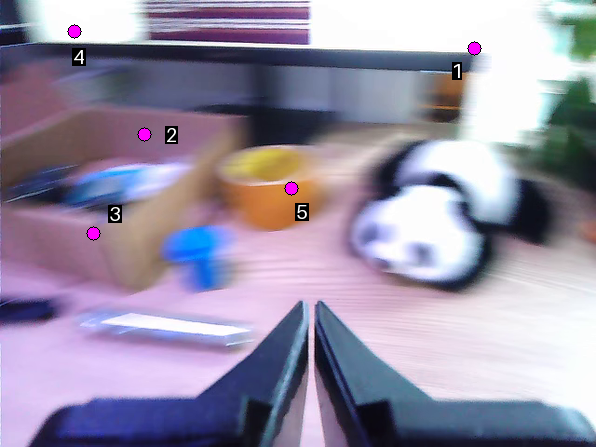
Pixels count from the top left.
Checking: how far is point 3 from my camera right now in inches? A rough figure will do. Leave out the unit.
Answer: 12
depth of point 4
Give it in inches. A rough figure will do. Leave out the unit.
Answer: 21
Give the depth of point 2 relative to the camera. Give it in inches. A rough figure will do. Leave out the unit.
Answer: 19
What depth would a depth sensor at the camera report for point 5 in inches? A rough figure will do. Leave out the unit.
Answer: 15
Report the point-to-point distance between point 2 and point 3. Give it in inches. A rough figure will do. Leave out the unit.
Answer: 9
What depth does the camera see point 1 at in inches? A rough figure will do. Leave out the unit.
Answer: 16
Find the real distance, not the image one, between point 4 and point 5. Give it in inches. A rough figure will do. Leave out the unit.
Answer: 15
